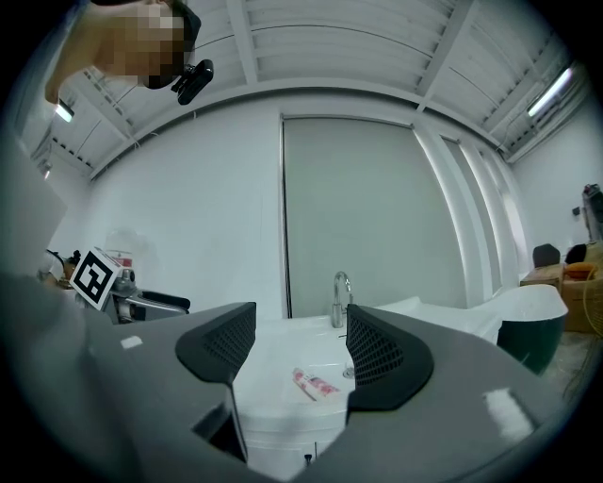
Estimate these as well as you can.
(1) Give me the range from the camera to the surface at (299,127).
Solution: 1.158 m
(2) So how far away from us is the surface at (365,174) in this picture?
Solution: 1.017 m
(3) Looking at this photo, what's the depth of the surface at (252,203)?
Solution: 0.787 m
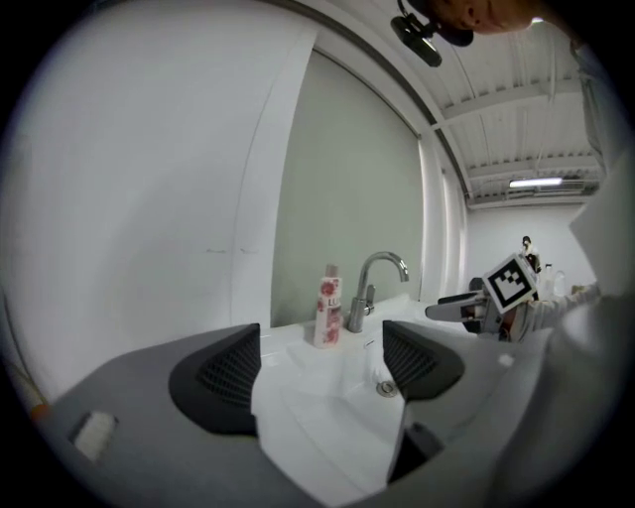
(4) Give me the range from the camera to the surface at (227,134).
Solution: 0.275 m
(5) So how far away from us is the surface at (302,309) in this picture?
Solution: 0.550 m
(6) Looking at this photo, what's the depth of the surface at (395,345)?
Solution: 0.073 m
